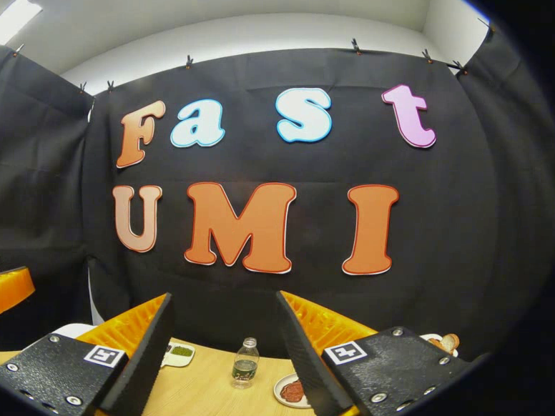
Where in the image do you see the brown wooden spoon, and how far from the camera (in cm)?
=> I can't tell, because I don't see any brown wooden spoon.
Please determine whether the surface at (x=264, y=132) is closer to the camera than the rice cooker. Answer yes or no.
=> No rice cooker in view, so I can't say.
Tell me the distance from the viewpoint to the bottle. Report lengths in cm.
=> 41.5 cm
